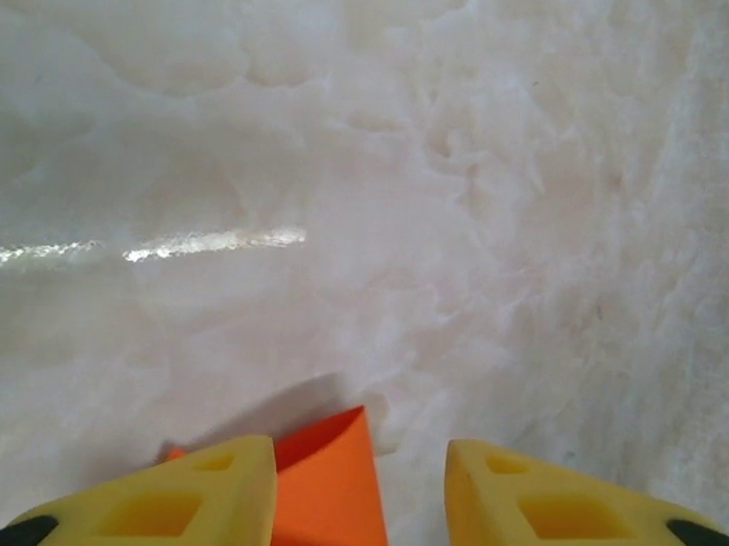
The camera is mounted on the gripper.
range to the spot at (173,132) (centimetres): 13.1
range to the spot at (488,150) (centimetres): 21.7
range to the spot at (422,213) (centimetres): 19.4
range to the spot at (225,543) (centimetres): 6.3
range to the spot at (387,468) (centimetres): 19.4
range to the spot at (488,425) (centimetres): 23.5
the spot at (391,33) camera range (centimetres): 17.7
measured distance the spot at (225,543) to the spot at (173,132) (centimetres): 10.0
